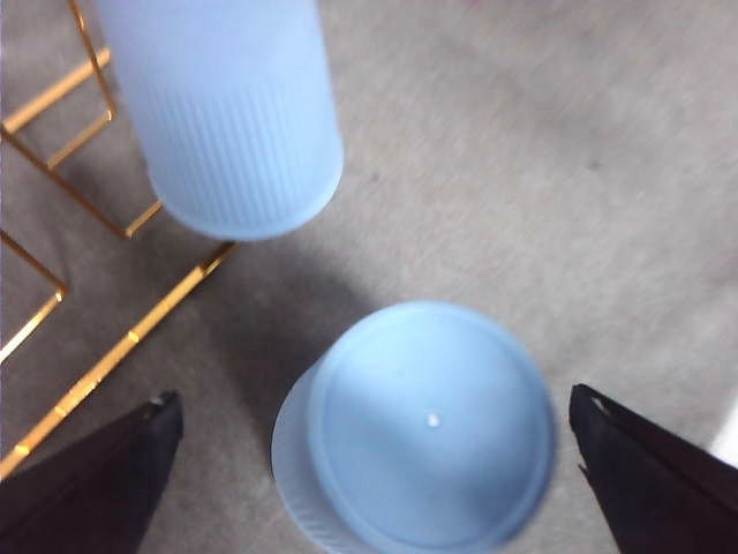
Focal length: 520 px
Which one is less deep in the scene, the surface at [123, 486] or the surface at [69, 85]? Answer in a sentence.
Checking the surface at [123, 486] against the surface at [69, 85], the one with less depth is the surface at [123, 486].
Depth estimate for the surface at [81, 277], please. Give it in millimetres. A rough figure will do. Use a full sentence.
The distance between the camera and the surface at [81, 277] comes out to 246 millimetres.
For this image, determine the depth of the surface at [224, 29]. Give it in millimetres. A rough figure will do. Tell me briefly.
The surface at [224, 29] sits 137 millimetres from the camera.
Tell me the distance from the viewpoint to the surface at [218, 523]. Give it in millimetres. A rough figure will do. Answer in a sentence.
The camera sees the surface at [218, 523] at a depth of 218 millimetres.
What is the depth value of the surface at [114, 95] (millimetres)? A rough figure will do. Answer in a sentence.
Along the camera's viewing axis, the surface at [114, 95] is 282 millimetres out.
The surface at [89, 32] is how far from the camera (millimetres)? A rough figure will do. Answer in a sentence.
The photo places the surface at [89, 32] at a depth of 293 millimetres.
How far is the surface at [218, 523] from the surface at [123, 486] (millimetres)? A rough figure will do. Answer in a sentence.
The surface at [218, 523] and the surface at [123, 486] are 135 millimetres apart.
